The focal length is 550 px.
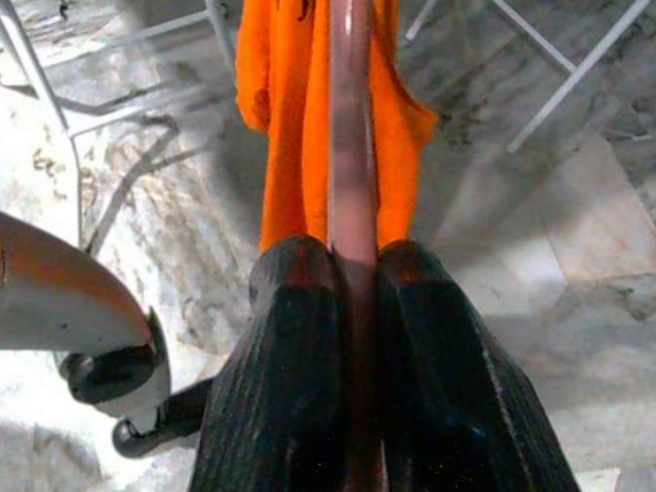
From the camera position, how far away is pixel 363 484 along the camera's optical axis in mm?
76

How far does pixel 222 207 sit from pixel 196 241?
85 mm

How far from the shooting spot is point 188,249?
984 mm

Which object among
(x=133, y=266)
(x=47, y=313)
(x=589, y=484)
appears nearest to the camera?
(x=47, y=313)

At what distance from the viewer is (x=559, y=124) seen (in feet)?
3.646

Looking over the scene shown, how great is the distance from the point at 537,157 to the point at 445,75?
28.0 cm

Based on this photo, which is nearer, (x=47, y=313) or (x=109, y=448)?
(x=47, y=313)

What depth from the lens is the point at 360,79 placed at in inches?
4.25

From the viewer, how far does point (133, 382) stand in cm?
49.8

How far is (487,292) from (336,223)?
86.3 centimetres

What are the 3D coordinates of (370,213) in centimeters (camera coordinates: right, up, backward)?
(0.7, 0.6, -9.6)

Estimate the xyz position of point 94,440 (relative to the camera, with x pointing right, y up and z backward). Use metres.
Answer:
(-0.350, -0.292, -0.797)

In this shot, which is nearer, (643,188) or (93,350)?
(93,350)

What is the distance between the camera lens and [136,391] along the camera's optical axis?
525mm

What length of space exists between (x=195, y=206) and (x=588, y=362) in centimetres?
73.2

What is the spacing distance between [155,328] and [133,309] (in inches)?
2.07

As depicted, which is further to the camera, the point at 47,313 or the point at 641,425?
the point at 641,425

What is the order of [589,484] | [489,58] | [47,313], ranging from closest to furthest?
[47,313], [589,484], [489,58]

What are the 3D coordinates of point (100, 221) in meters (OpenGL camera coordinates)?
(-0.435, 0.047, -1.019)

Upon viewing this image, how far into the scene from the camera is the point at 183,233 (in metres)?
1.003

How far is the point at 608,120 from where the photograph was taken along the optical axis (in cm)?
111.8

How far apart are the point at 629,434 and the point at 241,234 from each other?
2.296 ft

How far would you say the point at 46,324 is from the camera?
379 millimetres
